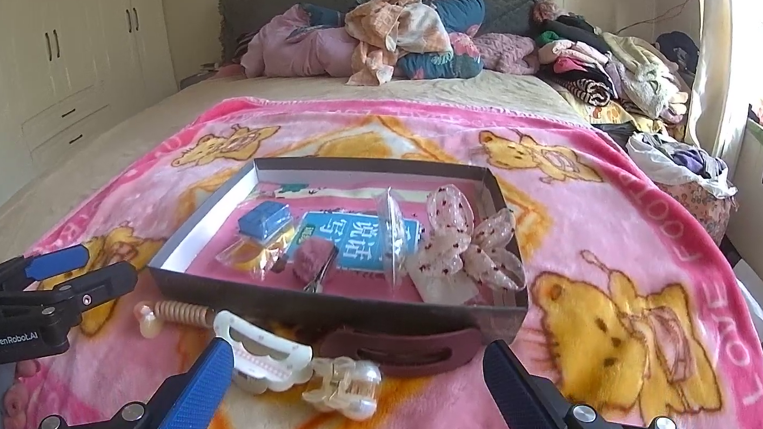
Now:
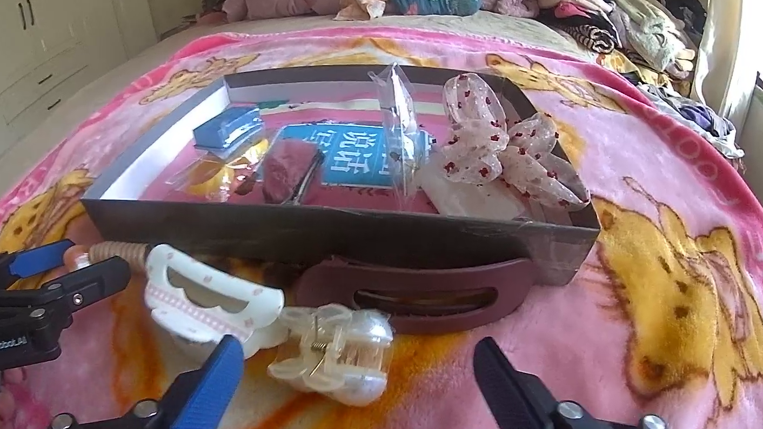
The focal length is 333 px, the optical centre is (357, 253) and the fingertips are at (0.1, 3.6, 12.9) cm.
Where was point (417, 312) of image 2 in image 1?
[398, 362]
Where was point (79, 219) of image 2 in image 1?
[134, 277]
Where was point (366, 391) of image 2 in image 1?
[363, 410]
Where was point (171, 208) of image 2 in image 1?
[226, 284]
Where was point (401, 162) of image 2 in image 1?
[392, 260]
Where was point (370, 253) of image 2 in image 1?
[369, 324]
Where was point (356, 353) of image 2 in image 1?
[357, 387]
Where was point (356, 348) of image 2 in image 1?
[357, 384]
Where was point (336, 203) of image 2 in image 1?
[347, 290]
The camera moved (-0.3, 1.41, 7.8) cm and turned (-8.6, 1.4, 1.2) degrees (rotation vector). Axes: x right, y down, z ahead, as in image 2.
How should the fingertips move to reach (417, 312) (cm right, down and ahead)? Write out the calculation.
In image 1: (398, 362)
Lens distortion: small
Without the rotation = (398, 362) rotated by (8.6, -1.4, -1.2) degrees = (390, 308)
Shift in x = 390 - 417 = -27 px
Pixels from centre = 390 - 357 = 33 px
Depth = (focal length * move right - pixels from centre * move ahead) / shift = (333 * (-0.3) - 33 * 7.8) / (-27) = (-99.9 - 257.4) / (-27) = -357.3 / (-27) = 13.2 cm
Right of the camera = (x - centre x) * depth / focal length = (417 - 357) * 13.2 / 333 = 2.4 cm
Down from the camera = (y - centre y) * depth / focal length = (312 - 253) * 13.2 / 333 = 2.3 cm
Offset = (right, down, depth) - fingertips = (2.4, 2.3, 13.2) - (0.1, 3.6, 12.9) = (2.3, -1.3, 0.3) cm
Would the fingertips close on that exact spot? maybe
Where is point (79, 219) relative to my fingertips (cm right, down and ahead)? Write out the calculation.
In image 1: (134, 277)
Lens distortion: too large to triangulate
Estimated depth ~ 20.6 cm
Right of the camera ~ -23.6 cm
Down from the camera ~ -2.8 cm
Offset = (right, down, depth) - fingertips = (-23.6, -2.8, 20.6) - (0.1, 3.6, 12.9) = (-23.7, -6.4, 7.7) cm
Would the fingertips close on that exact spot? no
